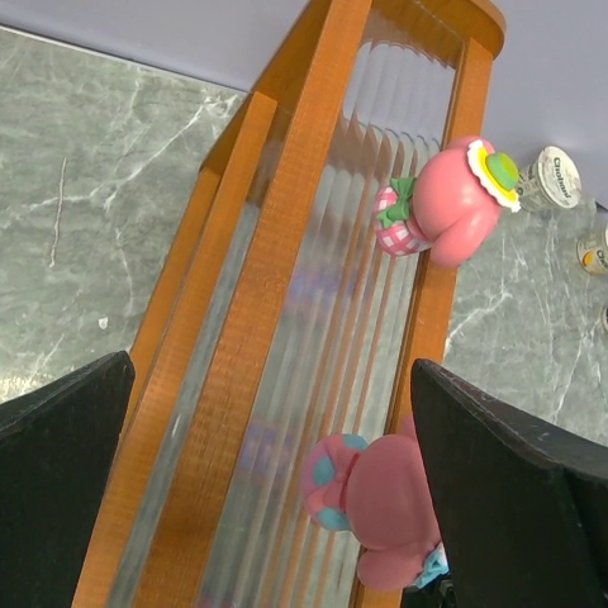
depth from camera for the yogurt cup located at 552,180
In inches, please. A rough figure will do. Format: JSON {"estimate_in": 28}
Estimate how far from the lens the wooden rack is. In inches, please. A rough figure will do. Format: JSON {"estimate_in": 8}
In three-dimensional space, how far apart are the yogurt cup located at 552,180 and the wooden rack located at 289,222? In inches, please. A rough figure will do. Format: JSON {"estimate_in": 26}
